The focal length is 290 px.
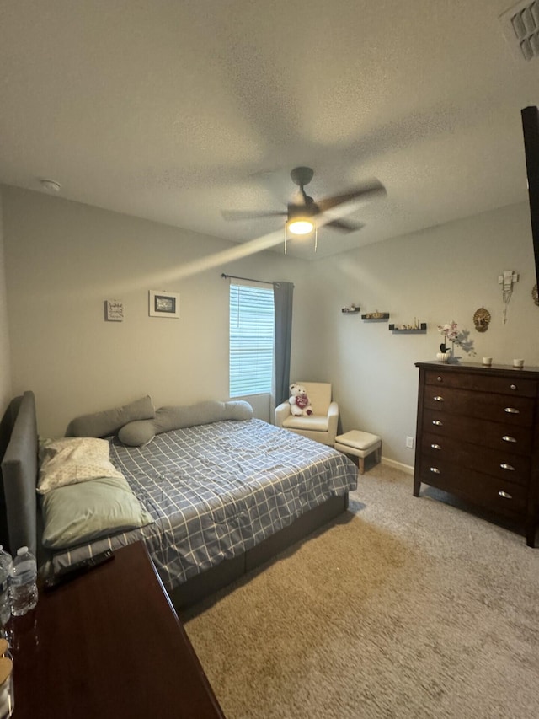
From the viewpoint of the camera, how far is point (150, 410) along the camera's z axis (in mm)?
2842

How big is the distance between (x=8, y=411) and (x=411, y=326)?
12.0 feet

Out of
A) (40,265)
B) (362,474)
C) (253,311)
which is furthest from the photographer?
(253,311)

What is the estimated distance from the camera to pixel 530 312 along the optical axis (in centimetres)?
240

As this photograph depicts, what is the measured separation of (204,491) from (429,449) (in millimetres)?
2029

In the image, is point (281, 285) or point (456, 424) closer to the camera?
point (456, 424)

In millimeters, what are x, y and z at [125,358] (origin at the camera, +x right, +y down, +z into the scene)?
(-1424, -8, 2836)

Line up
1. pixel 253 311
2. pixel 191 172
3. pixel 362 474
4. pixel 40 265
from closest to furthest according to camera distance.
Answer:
pixel 191 172, pixel 40 265, pixel 362 474, pixel 253 311

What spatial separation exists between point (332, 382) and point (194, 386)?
1934 millimetres

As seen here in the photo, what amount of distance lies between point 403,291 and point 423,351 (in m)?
0.71

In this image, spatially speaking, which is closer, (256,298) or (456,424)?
(456,424)

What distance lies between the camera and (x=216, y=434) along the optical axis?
2.87 meters

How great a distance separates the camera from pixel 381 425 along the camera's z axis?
3.48 meters

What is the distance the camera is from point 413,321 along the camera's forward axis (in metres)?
3.15

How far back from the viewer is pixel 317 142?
1.68 metres

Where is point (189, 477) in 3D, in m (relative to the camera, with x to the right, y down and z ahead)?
(-0.56, 0.82, 1.99)

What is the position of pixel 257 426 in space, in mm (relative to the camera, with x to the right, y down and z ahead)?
(-133, 725, 3135)

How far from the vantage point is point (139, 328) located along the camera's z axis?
2902mm

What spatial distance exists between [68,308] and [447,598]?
3437mm

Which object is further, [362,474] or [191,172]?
[362,474]

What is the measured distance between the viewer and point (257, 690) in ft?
4.03

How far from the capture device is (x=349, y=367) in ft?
12.6

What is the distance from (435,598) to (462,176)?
8.97 ft
